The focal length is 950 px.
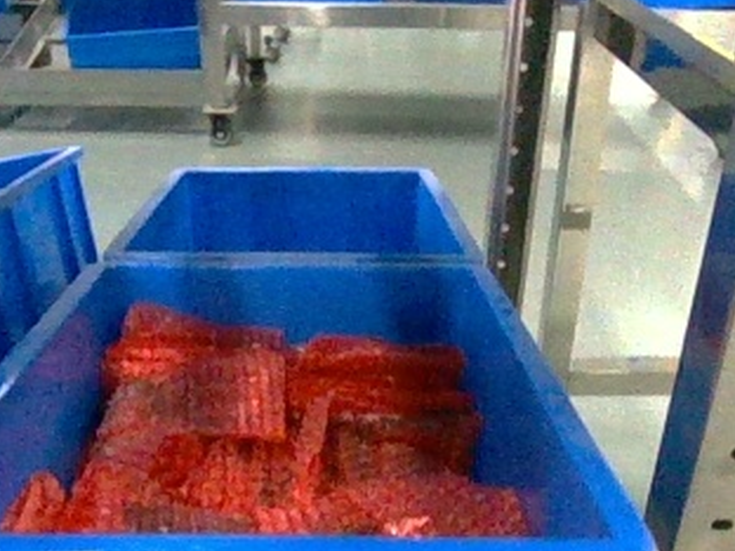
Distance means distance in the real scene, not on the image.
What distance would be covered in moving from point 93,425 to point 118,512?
0.728 feet

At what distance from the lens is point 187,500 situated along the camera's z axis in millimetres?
595

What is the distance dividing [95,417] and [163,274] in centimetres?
15.4

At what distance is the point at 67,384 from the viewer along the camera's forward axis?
2.218 ft

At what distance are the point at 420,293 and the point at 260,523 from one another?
0.343 m

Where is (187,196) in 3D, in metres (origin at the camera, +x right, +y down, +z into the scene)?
(-0.241, -0.103, 1.273)

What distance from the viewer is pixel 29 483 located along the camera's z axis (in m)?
0.572

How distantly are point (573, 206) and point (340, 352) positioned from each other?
459 millimetres

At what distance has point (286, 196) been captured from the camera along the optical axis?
129.4 cm

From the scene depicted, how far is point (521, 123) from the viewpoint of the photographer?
3.608 feet

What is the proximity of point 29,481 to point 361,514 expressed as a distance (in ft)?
0.685

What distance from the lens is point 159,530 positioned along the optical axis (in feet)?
1.724

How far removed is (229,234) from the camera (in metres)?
1.288

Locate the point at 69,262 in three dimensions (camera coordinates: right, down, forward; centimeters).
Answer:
(-36.8, -1.5, 115.9)

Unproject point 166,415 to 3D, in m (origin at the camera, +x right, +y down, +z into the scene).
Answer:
(-0.152, 0.106, 0.700)

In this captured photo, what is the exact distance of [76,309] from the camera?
723mm

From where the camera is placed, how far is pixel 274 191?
51.08 inches
